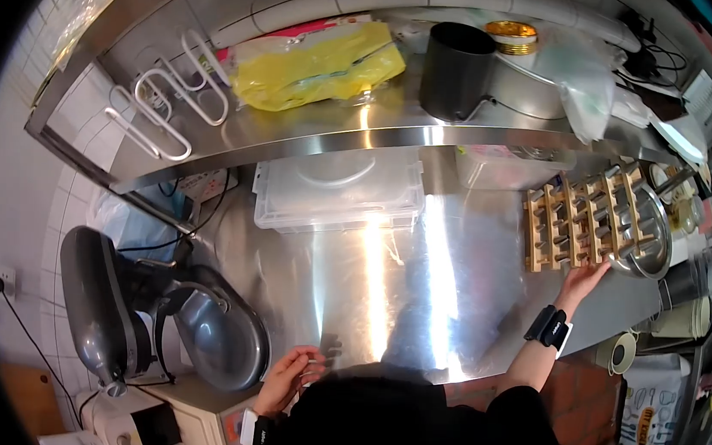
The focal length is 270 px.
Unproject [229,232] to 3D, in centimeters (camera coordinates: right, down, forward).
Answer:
(-46.7, 3.5, 90.1)

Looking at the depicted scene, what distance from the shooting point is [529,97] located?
0.844ft

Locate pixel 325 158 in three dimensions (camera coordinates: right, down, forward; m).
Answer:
(-0.069, -0.141, 0.573)

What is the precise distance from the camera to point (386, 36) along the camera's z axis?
0.30 m

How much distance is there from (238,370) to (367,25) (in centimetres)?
71.5

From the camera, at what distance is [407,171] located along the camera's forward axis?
51.2cm

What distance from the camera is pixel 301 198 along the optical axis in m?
0.57

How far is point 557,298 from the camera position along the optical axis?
0.39 m

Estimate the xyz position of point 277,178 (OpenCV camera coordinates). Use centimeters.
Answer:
(-18.2, -10.2, 58.7)

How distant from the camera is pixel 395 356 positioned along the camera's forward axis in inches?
19.57

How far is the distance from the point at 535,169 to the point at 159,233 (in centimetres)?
96.5

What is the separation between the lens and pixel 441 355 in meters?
2.18

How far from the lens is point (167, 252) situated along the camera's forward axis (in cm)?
59.2

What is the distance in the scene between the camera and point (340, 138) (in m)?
0.57
